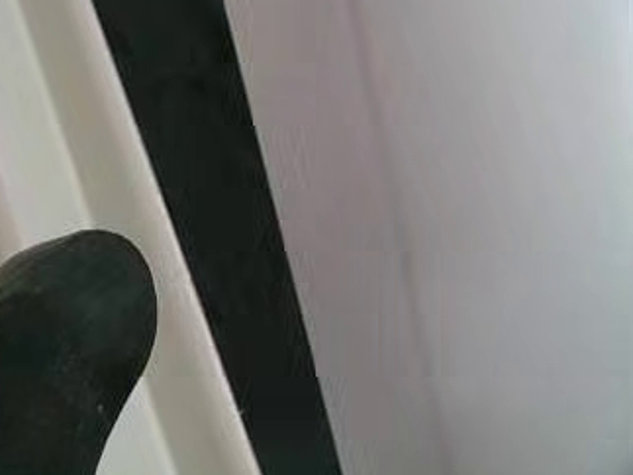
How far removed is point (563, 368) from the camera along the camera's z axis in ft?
0.228

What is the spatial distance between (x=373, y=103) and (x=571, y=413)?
0.106 feet

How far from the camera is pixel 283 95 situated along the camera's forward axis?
76 mm

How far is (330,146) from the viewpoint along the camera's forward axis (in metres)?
0.073

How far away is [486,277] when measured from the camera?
2.72 inches

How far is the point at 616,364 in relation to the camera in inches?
2.73

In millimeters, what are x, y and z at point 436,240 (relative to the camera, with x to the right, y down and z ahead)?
(10, 0, 70)

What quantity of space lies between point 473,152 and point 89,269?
0.144 ft

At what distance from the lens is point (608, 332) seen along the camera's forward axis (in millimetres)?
69

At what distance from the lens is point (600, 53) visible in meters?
0.067

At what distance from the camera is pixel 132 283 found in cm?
9.3

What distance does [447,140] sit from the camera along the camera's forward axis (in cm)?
6.8

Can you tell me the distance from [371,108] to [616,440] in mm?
37

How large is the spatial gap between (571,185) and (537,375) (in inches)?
0.67

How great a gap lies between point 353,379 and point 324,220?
1.6 cm

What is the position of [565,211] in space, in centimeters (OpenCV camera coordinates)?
(2.1, -0.2, 6.8)

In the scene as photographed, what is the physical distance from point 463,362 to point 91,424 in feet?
0.121

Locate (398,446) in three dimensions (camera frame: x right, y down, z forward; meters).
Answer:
(0.008, 0.020, 0.077)
